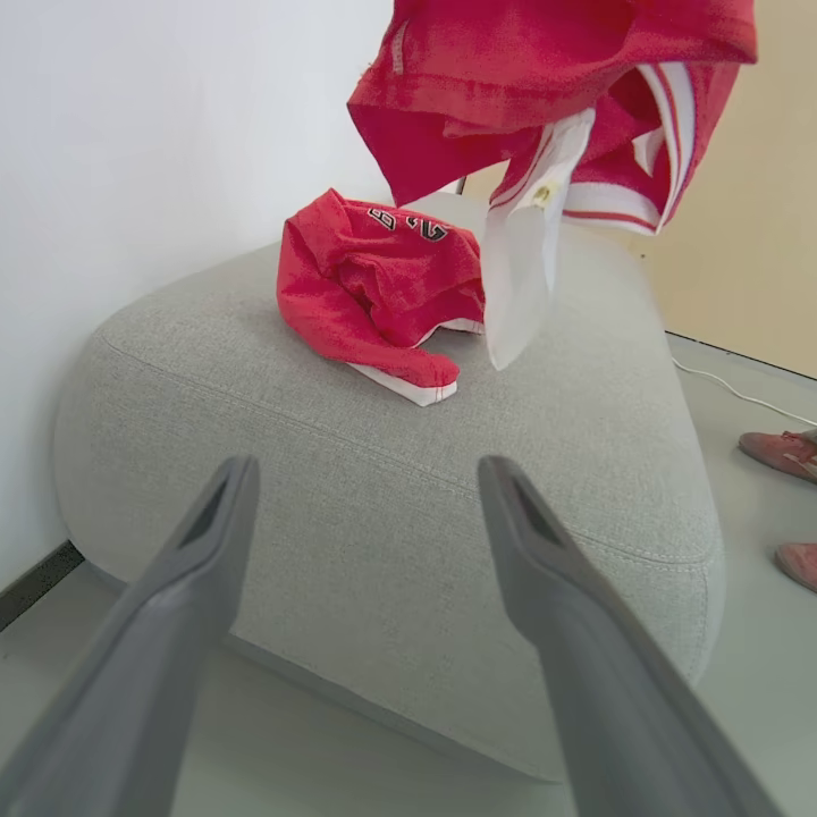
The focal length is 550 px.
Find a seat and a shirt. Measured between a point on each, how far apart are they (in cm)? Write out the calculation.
Seat: pixel (393, 489), depth ≈ 38.3 cm
Shirt: pixel (369, 271), depth ≈ 40.9 cm
Difference across the image ≈ 15.8 cm
Depth difference = 40.9 - 38.3 = 2.6 cm
Total distance = √(difference across the image² + depth difference²) = √(15.8² + 2.6²) = 16.0 cm
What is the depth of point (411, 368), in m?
0.40
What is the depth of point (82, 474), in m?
0.46
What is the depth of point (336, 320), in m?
0.42
